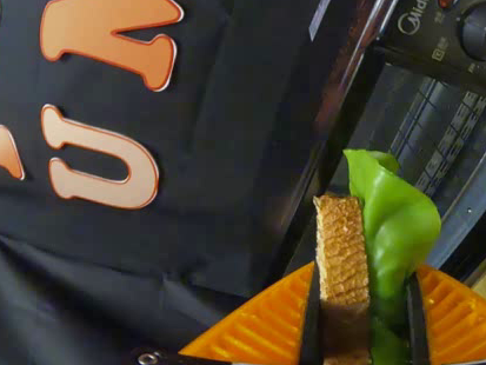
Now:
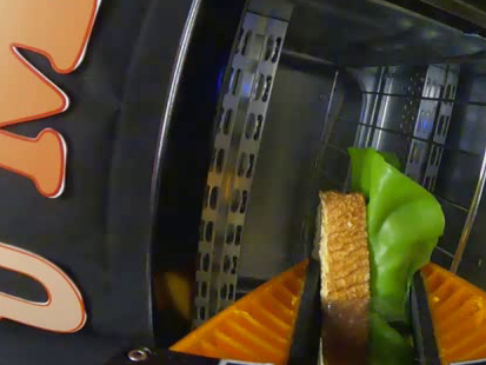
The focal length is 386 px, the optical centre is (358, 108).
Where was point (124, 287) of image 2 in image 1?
[199, 166]
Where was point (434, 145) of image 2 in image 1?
[464, 128]
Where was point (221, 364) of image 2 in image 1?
on the gripper
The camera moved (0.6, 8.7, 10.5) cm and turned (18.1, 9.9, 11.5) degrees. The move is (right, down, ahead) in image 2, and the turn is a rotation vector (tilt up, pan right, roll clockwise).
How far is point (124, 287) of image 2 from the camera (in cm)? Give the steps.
Same point in image 1: (199, 166)
Lens distortion: too large to triangulate
Estimated depth ≈ 49.8 cm
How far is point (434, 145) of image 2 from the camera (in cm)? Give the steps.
Same point in image 1: (464, 128)
Lens distortion: too large to triangulate
Estimated depth ≈ 22.0 cm
